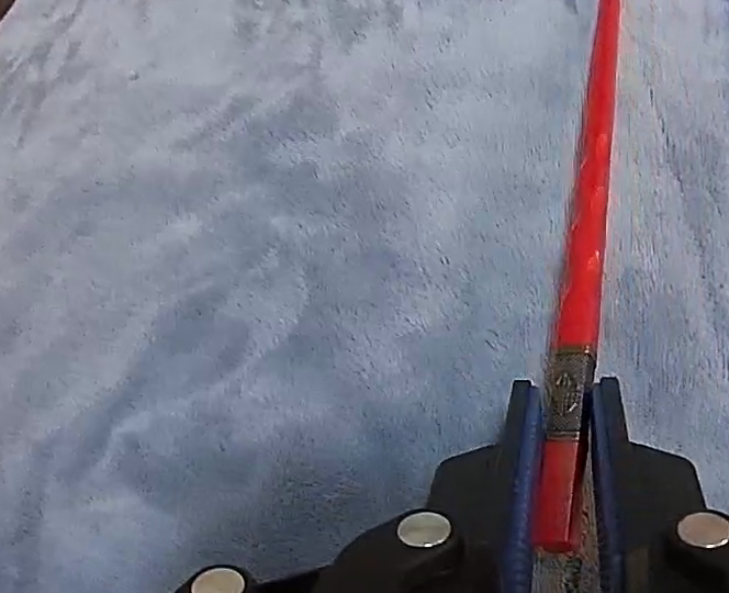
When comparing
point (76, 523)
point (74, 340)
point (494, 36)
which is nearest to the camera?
point (76, 523)

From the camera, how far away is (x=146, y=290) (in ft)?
0.557

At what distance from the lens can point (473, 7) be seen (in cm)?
20.0

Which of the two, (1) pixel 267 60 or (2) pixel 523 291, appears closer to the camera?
(2) pixel 523 291

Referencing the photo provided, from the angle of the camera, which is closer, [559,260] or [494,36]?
[559,260]

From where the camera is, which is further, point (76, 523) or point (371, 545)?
point (76, 523)

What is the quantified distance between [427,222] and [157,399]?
7.9cm

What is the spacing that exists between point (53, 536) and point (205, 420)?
0.168 ft

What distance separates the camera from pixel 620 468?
0.090m

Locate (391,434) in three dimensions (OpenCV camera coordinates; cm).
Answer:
(0.5, 2.9, 14.2)

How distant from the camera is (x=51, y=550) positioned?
0.143 meters

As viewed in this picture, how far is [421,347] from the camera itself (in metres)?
0.150

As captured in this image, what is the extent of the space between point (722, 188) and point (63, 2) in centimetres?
25.6

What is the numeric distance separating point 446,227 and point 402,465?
5.8cm

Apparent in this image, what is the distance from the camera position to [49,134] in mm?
205

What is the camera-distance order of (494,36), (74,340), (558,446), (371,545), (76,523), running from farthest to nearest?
(494,36) → (74,340) → (76,523) → (558,446) → (371,545)

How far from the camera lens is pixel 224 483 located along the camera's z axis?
0.473 ft

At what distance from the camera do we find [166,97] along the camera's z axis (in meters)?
0.202

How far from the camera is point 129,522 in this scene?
0.144m

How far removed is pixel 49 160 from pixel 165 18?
0.066m

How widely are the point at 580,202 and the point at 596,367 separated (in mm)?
43

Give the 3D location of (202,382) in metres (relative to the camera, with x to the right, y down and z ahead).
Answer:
(-0.039, 0.020, 0.156)

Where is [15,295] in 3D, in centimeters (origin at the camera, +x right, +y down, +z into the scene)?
(-10.3, 0.3, 17.8)
